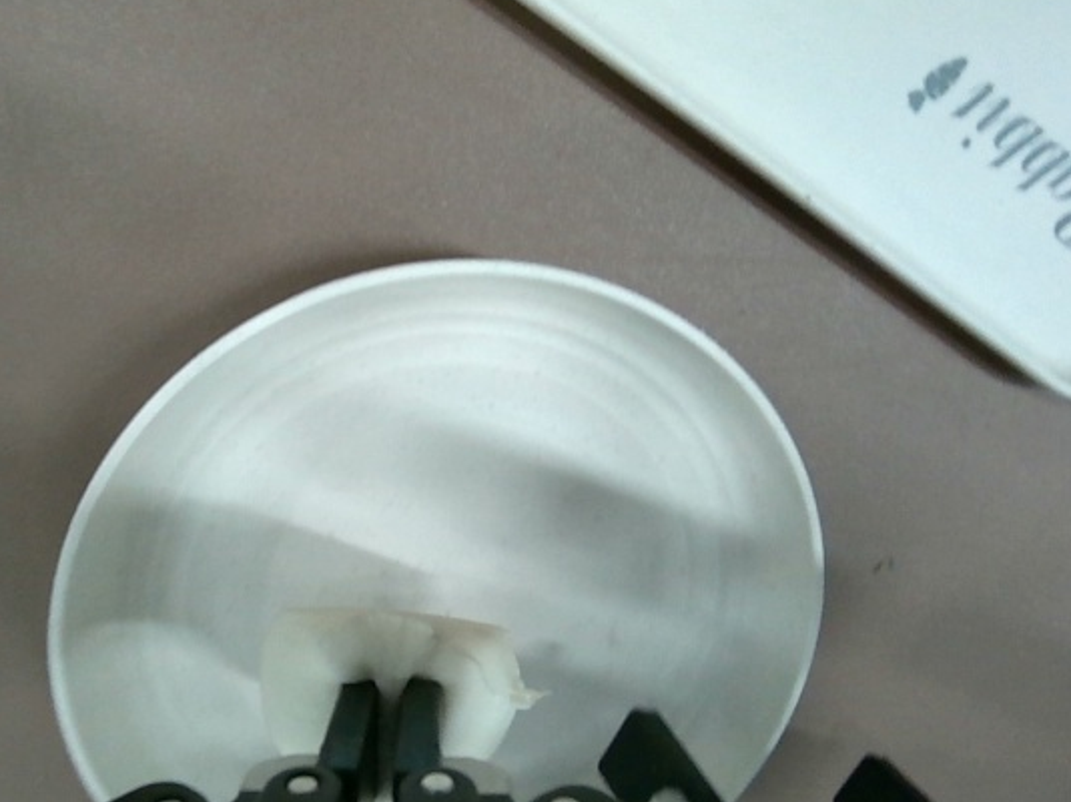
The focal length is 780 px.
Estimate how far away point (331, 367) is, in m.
0.186
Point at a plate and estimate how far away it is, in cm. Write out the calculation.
Pixel: (504, 444)
Edge pixels: (67, 536), (819, 527)
Span in pixels = sqrt((819 - 67)^2 + (536 - 527)^2) = 752 px
True span: about 18.2 cm
Depth = focal length * true span / span in pixels = 780 * 18.2 / 752 = 18.9 cm
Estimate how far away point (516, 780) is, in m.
0.235
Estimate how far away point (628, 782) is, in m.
0.201
